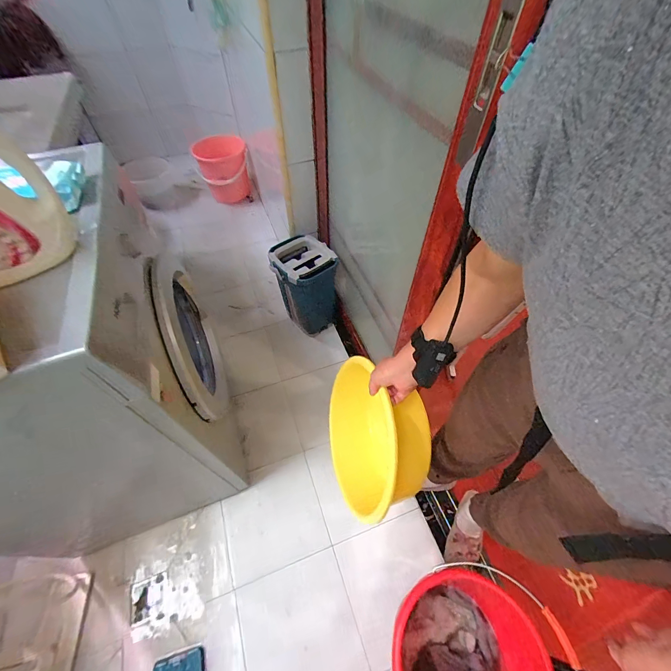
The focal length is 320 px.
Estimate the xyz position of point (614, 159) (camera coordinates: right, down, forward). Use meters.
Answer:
(0.135, -0.085, 0.154)

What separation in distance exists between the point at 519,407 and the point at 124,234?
75.7 cm

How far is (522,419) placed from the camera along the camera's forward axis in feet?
1.60

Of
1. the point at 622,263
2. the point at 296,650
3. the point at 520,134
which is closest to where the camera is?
the point at 622,263

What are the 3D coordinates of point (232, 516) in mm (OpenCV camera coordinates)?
(-337, 593, 1050)

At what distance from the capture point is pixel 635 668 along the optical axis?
35.2 cm

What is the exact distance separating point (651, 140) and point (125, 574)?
1.37 meters

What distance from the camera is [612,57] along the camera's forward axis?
0.459ft

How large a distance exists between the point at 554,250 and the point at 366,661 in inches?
43.99

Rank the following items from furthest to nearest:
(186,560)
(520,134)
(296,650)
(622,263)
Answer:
1. (186,560)
2. (296,650)
3. (520,134)
4. (622,263)

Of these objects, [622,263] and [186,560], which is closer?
[622,263]

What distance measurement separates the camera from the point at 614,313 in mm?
179

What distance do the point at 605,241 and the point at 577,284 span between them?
0.092ft

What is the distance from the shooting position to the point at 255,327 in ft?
4.83

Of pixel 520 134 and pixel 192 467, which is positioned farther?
pixel 192 467

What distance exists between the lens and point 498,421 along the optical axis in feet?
1.79

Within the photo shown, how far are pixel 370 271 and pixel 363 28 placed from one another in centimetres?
72.5

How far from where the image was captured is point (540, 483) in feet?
1.81

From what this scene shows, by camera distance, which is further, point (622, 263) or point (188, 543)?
point (188, 543)

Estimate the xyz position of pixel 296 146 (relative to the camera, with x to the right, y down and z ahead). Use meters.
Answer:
(-0.155, -0.746, 1.265)

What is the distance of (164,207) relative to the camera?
197.6 centimetres

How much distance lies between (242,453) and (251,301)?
0.70 metres

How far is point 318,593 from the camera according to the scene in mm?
931
